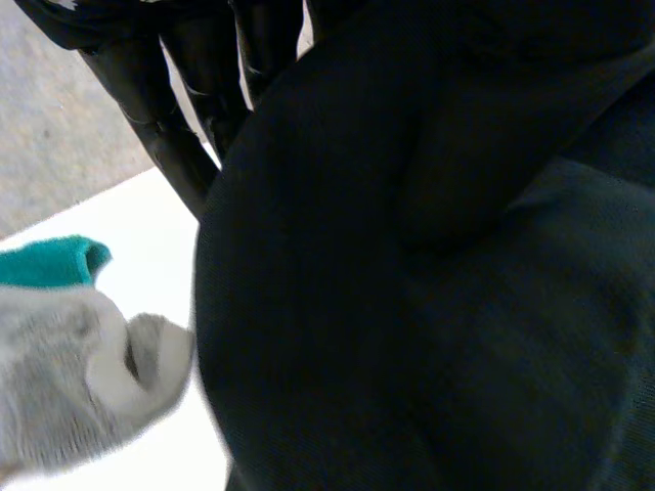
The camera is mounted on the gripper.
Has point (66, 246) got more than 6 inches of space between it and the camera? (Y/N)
Y.
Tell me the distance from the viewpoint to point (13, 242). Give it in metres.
~0.520 metres.
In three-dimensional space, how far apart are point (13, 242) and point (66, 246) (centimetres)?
~26.2 centimetres.
